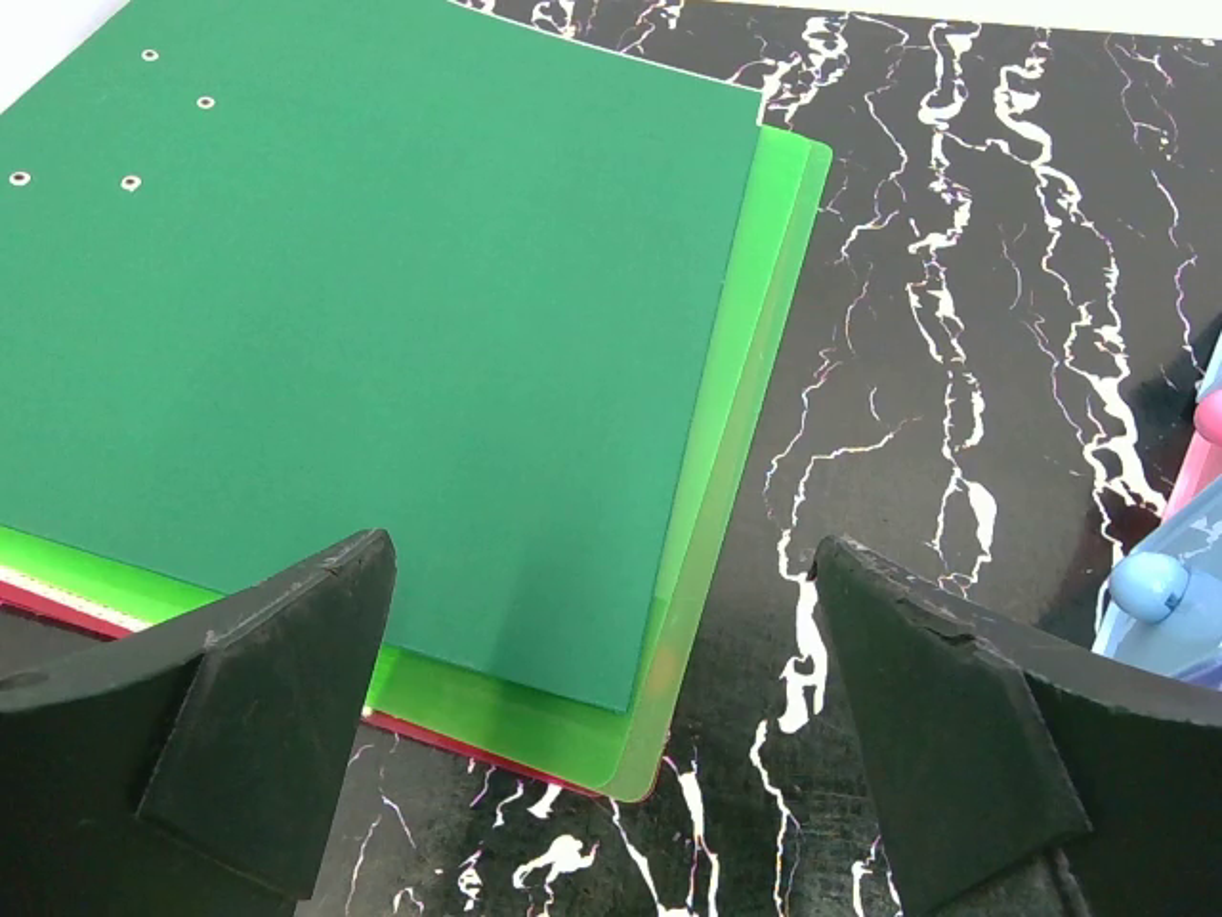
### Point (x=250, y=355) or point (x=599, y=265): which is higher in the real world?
point (x=250, y=355)

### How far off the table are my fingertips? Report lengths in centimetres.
9.4

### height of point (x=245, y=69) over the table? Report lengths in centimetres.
6.2

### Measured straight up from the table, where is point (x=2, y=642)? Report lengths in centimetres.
0.0

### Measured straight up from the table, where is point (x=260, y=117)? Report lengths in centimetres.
5.8

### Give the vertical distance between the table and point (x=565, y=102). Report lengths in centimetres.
3.0

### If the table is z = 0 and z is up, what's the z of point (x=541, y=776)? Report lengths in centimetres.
0.0

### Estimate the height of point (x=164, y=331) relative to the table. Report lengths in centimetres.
5.1

